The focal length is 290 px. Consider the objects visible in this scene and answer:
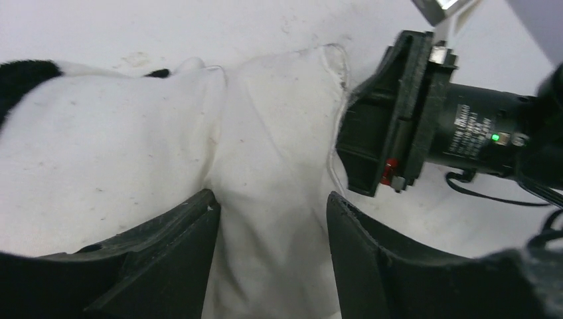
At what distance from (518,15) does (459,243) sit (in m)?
0.395

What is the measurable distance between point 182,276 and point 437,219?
1.058ft

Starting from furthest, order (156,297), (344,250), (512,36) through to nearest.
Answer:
(512,36), (344,250), (156,297)

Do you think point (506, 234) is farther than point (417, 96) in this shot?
Yes

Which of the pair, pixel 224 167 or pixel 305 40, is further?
pixel 305 40

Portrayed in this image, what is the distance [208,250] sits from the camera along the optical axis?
0.132m

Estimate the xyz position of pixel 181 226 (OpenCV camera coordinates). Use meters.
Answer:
(-0.034, 0.022, 0.099)

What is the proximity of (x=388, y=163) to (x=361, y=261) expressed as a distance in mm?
116

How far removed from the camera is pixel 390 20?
38.5 centimetres

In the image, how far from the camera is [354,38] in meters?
0.366

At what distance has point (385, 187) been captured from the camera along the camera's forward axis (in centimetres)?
33.3

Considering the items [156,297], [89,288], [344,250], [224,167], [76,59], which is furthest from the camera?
[76,59]

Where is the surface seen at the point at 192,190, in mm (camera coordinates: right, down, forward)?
(-44, 14, 144)

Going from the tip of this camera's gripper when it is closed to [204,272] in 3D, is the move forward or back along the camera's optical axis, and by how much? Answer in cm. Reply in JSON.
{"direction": "back", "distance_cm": 2.4}

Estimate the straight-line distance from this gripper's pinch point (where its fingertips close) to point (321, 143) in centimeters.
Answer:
4.3

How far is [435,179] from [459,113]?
192 millimetres

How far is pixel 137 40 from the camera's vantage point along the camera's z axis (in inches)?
12.30

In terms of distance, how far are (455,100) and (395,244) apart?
143mm

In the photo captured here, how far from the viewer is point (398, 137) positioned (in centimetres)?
17.9

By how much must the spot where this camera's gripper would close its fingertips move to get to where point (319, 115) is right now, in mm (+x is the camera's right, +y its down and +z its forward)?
(28, -44, 16)

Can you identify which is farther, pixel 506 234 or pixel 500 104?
pixel 506 234

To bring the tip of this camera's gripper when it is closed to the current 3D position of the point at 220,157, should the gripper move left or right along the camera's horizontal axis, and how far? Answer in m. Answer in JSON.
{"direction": "left", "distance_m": 0.026}

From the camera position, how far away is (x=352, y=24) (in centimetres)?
37.1

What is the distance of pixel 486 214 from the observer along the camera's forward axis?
349 millimetres

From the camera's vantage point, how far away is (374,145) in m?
0.186

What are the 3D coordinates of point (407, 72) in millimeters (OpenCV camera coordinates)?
(74, -53, 165)

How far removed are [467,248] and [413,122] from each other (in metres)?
0.244
